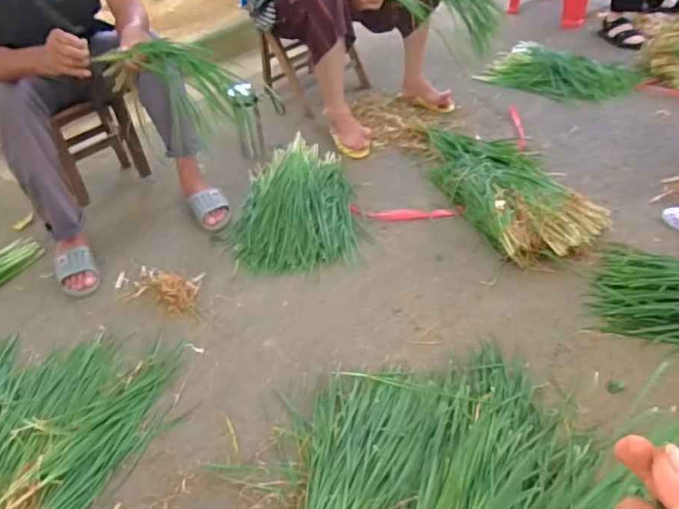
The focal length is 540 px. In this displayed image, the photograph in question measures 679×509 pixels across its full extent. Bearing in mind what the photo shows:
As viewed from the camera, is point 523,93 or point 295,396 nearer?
point 295,396

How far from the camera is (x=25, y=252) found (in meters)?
1.421

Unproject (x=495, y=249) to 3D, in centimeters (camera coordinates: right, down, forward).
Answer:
(38.1, -1.1, 134.3)

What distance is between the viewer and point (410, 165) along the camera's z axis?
1.675m

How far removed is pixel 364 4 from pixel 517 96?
664mm

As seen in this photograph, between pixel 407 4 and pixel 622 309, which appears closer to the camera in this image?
pixel 622 309

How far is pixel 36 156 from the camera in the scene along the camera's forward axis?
123.4cm

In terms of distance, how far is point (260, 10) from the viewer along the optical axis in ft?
6.091

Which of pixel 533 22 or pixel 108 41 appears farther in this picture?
pixel 533 22

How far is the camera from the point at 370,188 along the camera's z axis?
1596mm

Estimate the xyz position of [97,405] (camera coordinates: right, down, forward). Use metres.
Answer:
(-0.486, 0.303, 1.056)

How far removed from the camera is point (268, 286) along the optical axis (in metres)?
1.301

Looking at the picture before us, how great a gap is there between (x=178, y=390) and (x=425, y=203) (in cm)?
82.5

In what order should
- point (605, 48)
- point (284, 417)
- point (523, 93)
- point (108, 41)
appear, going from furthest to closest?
point (605, 48) > point (523, 93) > point (108, 41) > point (284, 417)

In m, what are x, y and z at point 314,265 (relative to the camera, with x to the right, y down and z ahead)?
(-0.065, 0.029, 1.351)

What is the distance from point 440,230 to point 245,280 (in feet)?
1.720

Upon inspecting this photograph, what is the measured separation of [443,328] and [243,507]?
0.544 m

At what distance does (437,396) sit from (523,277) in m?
0.398

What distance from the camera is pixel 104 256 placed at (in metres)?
1.405

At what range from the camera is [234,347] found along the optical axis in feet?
3.831

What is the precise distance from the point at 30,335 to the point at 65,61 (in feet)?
2.038

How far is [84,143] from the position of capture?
1656 millimetres

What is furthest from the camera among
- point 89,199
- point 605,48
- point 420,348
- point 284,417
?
point 605,48
